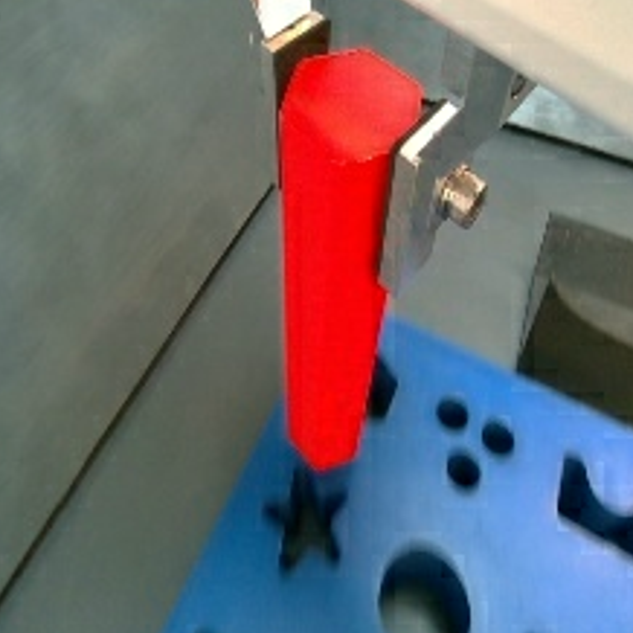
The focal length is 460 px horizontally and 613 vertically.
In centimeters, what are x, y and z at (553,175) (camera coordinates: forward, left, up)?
(44.8, -23.6, 10.5)

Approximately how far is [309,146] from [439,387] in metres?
0.192

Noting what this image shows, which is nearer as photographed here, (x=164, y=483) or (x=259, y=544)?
(x=259, y=544)

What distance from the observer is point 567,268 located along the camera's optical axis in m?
0.370

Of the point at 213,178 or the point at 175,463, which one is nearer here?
the point at 175,463

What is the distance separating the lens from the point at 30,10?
299mm

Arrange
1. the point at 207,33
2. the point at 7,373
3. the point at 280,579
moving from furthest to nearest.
the point at 207,33
the point at 7,373
the point at 280,579

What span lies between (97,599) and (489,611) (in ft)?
0.739

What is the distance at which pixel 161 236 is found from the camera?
364mm

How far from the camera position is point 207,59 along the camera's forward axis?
0.399 m

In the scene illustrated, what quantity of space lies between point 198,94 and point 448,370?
0.896ft

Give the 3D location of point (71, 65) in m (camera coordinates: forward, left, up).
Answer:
(0.316, 0.174, 0.133)

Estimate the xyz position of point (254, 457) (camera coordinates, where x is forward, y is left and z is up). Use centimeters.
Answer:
(26.5, 3.6, -6.1)

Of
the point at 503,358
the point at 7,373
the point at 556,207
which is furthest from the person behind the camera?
the point at 556,207

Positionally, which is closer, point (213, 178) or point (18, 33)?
point (18, 33)

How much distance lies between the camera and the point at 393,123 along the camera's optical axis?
4.68 inches

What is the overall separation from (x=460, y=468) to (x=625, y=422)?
14.7cm

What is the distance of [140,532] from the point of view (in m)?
0.296

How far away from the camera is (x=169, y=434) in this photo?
1.082 ft

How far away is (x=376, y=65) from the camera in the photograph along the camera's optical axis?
133 millimetres

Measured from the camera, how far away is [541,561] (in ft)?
0.751

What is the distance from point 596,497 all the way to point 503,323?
0.138 m

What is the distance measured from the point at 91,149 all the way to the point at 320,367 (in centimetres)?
25.1
